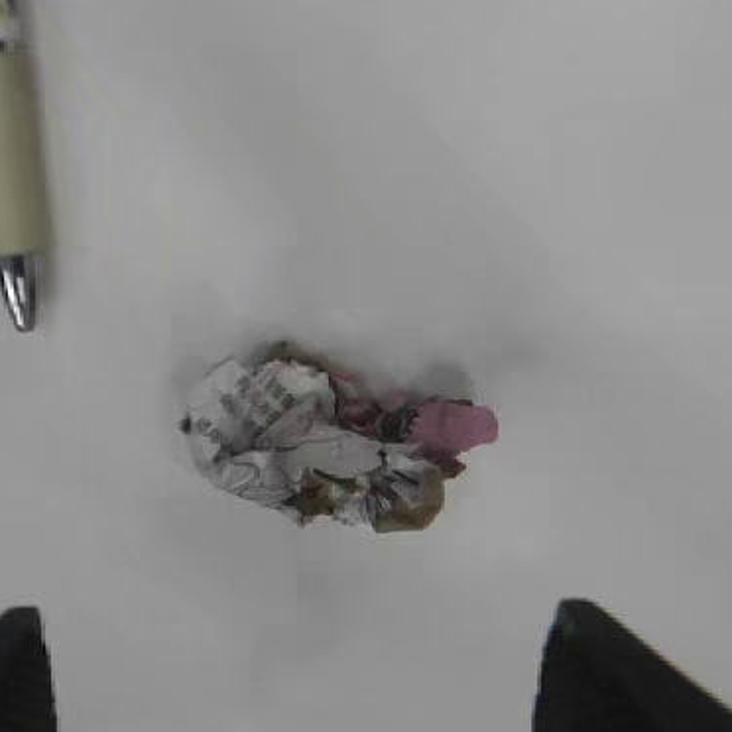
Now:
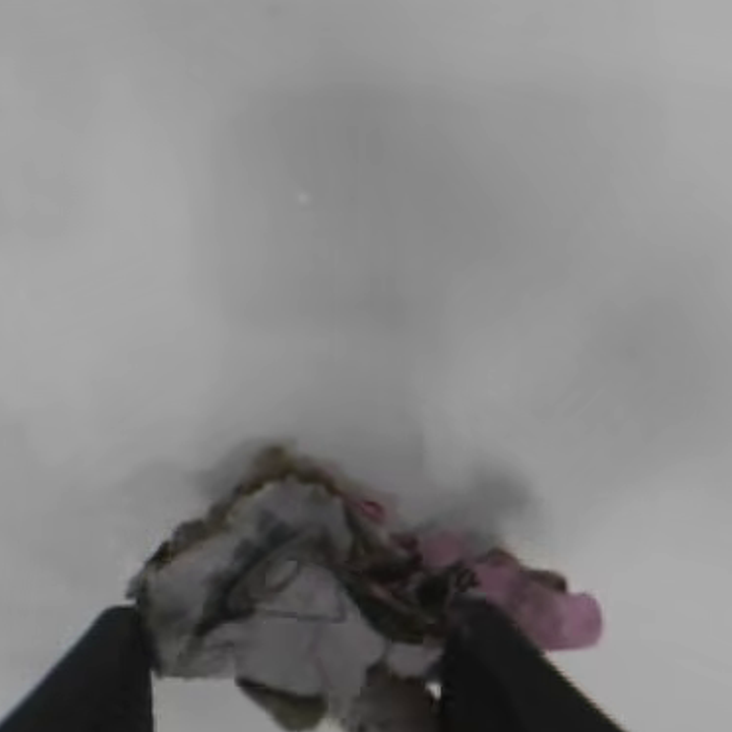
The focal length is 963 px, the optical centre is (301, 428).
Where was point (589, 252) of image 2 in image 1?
[475, 214]
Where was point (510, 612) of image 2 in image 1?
[440, 429]
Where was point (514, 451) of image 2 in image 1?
[442, 343]
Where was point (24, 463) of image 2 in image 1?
[144, 352]
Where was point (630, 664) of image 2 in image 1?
[531, 498]
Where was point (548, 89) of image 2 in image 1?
[442, 121]
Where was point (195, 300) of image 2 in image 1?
[247, 246]
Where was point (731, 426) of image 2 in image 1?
[574, 325]
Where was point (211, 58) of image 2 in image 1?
[257, 107]
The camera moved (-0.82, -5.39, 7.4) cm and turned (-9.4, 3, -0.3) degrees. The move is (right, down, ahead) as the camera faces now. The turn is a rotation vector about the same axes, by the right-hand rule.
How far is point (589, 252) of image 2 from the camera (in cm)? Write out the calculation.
Same point in image 1: (475, 214)
Lens distortion: small
Without the rotation = (475, 214) rotated by (9.4, -3, 0.3) degrees = (432, 44)
Shift in y = 44 − 252 = -208 px
Pixels from centre = 44 − 428 = -384 px
Depth = (focal length × move down − pixels from centre × move ahead) / shift = (963 × (-5.39) − (-384) × 7.4) / (-208) = (-5190.57 − (-2841.6)) / (-208) = -2348.97 / (-208) = 11.3 cm
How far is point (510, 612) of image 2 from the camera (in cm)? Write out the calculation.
Same point in image 1: (440, 429)
Lens distortion: small
Without the rotation = (440, 429) rotated by (9.4, -3, 0.3) degrees = (391, 271)
Shift in y = 271 − 612 = -341 px
Pixels from centre = 271 − 428 = -157 px
Depth = (focal length × move down − pixels from centre × move ahead) / shift = (963 × (-5.39) − (-157) × 7.4) / (-341) = (-5190.57 − (-1161.8)) / (-341) = -4028.77 / (-341) = 11.8 cm
